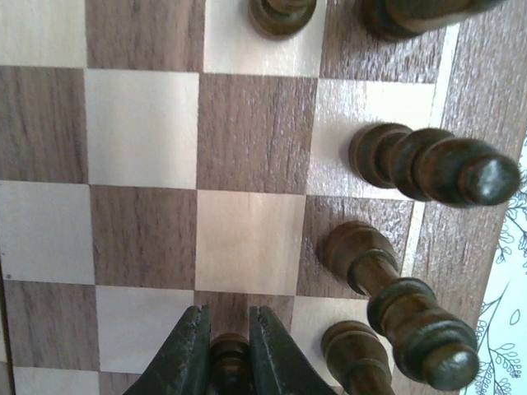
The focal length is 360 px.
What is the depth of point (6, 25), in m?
0.090
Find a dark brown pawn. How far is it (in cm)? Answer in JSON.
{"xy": [442, 168], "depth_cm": 5.9}
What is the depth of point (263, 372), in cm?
6.2
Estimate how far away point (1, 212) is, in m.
0.102
